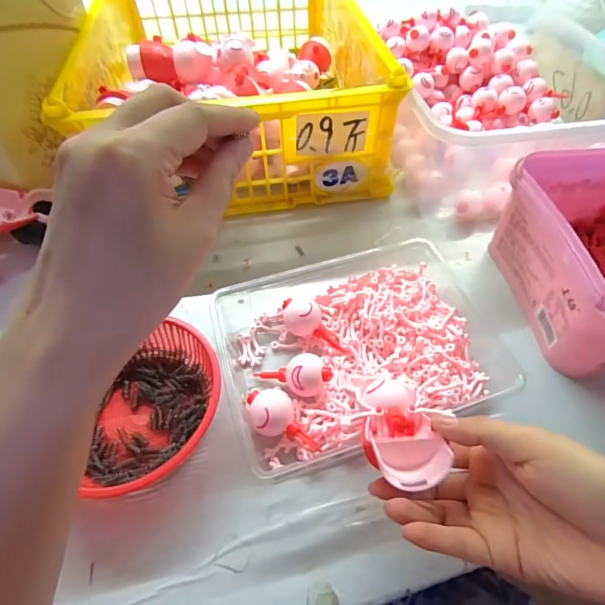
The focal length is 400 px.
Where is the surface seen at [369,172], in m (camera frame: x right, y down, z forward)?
(0.081, -0.158, 0.476)

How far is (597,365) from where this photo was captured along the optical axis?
1.084 feet

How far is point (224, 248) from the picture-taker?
1.522 ft

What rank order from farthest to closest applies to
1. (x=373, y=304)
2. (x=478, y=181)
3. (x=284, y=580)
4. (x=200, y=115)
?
(x=478, y=181)
(x=373, y=304)
(x=284, y=580)
(x=200, y=115)

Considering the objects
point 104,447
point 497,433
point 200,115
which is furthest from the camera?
point 104,447

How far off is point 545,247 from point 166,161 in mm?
327

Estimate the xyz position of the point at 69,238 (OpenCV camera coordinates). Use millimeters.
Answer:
(-88, -25, 156)

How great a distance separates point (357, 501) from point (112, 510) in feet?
0.581

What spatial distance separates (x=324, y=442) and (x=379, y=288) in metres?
0.150

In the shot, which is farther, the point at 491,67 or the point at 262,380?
the point at 491,67

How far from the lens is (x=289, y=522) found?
11.92 inches

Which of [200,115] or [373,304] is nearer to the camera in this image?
[200,115]

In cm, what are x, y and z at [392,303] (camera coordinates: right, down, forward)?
(8.5, 0.0, 37.3)

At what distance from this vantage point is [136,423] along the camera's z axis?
0.342m

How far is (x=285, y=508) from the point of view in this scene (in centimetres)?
30.9

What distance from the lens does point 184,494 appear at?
1.039 ft

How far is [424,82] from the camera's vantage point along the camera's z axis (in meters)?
0.555

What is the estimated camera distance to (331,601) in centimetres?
27.6

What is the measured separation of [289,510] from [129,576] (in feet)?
0.372

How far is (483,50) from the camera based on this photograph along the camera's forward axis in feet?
1.802

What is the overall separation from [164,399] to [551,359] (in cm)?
34.0

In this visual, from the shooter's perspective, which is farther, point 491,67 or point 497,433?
point 491,67

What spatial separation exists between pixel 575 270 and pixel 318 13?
626 mm
